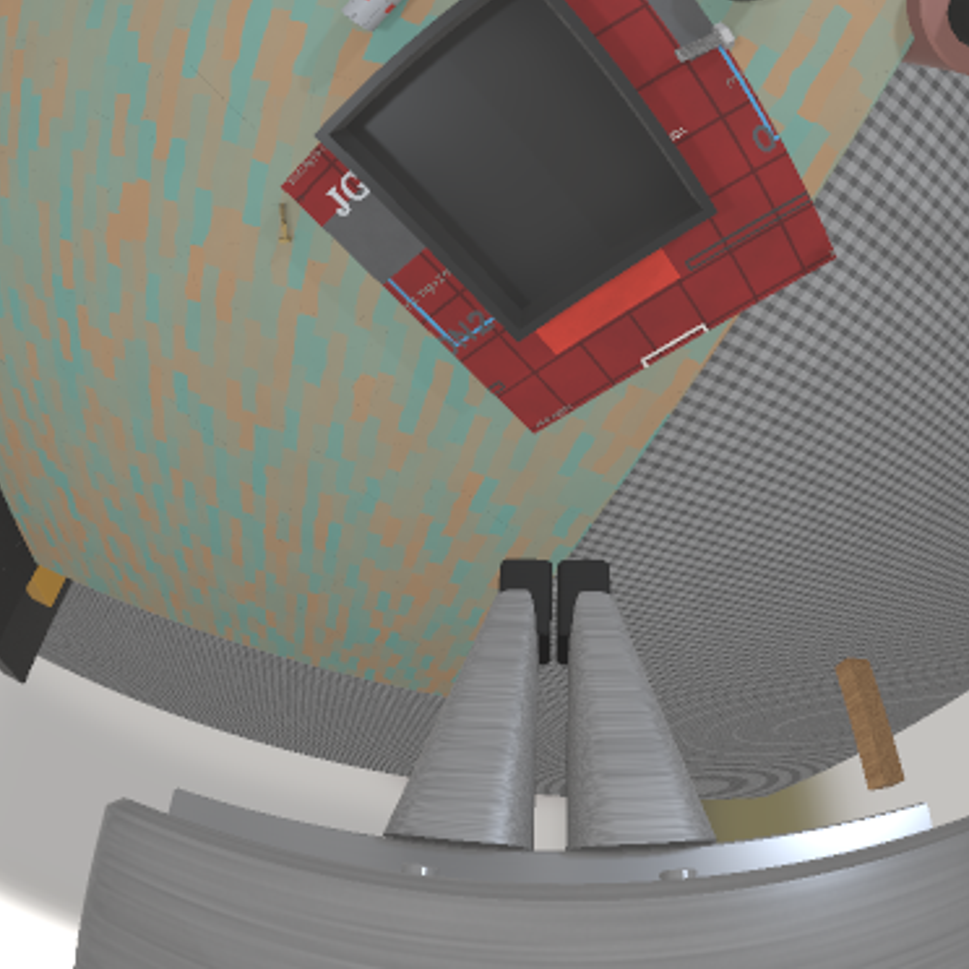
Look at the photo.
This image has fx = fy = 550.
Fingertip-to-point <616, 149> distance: 12.3 inches.
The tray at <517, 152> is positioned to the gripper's left.
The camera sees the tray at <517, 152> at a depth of 12.6 inches.
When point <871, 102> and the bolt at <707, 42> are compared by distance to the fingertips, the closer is the bolt at <707, 42>.
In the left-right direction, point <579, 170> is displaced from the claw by 0.5 inches right.
